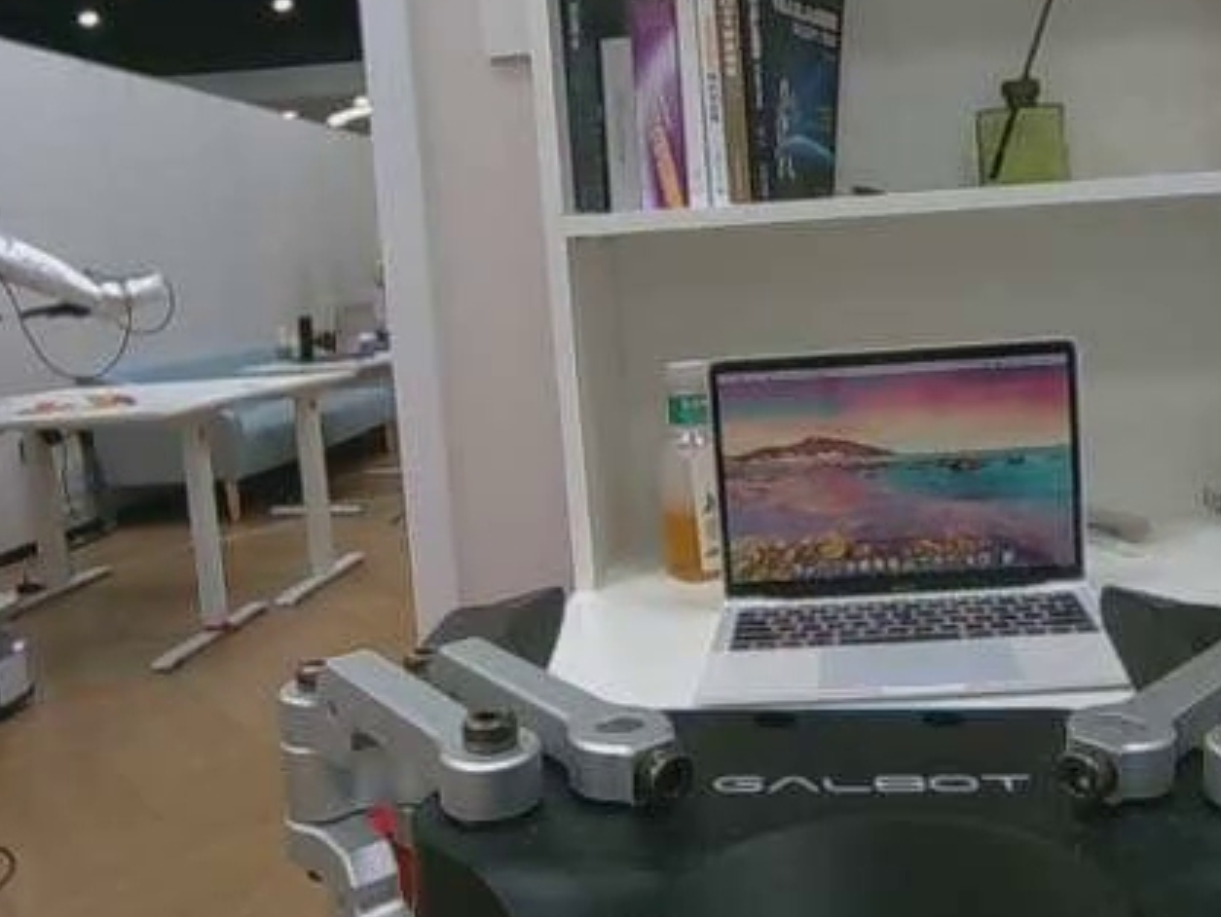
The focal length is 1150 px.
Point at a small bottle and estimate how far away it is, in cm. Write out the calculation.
Position in the image: (690, 483)
Endpoints: (684, 362), (693, 578)
Size in the image = sqrt((693 - 684)^2 + (578 - 362)^2) = 216 px
Physical size ≈ 19.6 cm
Distance = focal length * physical size / size in the image = 1150 * 19.6 / 216 = 104.4 cm
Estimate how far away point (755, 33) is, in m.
1.028
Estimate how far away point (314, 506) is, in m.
4.032
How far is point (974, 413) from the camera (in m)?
0.909
